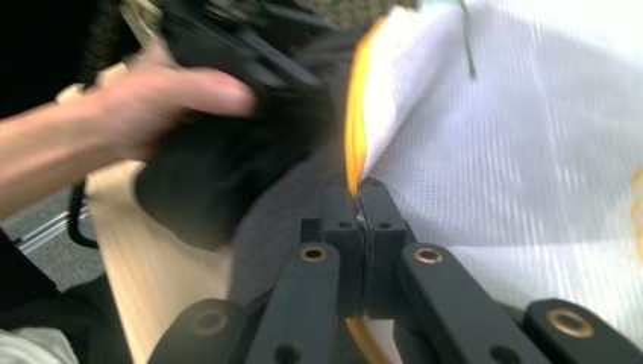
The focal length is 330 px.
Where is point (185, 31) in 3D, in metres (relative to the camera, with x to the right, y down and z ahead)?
(-0.065, -0.073, 0.158)

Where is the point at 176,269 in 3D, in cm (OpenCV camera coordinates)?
(-10.5, 6.4, 23.9)

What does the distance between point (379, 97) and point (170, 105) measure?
11.3 cm

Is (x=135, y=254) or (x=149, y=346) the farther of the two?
(x=135, y=254)

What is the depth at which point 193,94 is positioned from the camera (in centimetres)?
16.6

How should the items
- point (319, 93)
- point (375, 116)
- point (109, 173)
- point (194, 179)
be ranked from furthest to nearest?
point (109, 173) > point (194, 179) > point (319, 93) > point (375, 116)

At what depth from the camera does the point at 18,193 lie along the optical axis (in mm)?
221

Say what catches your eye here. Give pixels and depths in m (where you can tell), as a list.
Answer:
- white mesh [517,152]
- dark cloth [205,188]: 0.197 m

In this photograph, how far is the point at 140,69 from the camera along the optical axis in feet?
0.589

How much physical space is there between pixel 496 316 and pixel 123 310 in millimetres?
248

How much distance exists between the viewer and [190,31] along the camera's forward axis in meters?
0.158

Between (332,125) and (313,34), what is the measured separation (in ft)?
0.237

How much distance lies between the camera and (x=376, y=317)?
82 mm

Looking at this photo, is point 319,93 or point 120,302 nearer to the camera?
point 319,93

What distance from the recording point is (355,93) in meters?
0.123

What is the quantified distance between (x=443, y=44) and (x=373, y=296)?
0.140m

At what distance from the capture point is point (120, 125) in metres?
0.193

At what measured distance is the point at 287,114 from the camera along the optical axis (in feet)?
0.573
